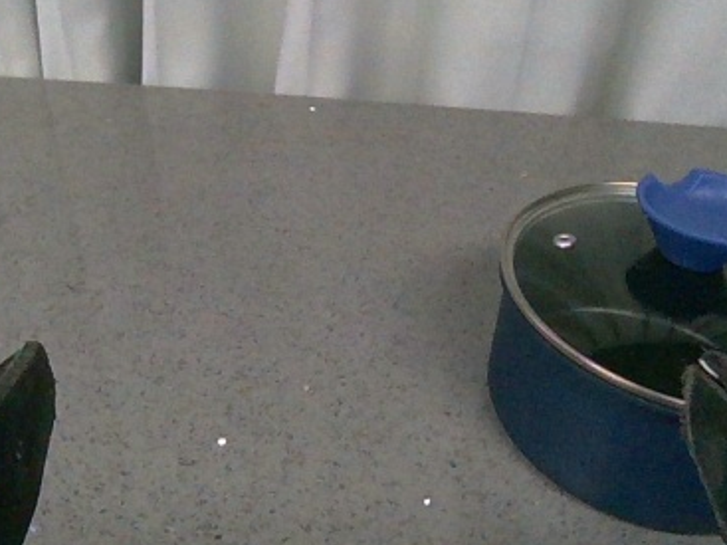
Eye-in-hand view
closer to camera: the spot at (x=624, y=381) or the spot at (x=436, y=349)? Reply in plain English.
Out of the spot at (x=624, y=381) and the spot at (x=436, y=349), closest to the camera is the spot at (x=624, y=381).
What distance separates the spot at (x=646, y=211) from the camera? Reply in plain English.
The spot at (x=646, y=211) sits 38.2cm from the camera.
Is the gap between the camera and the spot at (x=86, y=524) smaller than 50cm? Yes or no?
yes
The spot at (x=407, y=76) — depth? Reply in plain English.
The spot at (x=407, y=76) is at a depth of 74.6cm.
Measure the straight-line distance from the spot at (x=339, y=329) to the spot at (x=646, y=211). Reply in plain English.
The actual distance between the spot at (x=339, y=329) and the spot at (x=646, y=211) is close to 18.6cm.
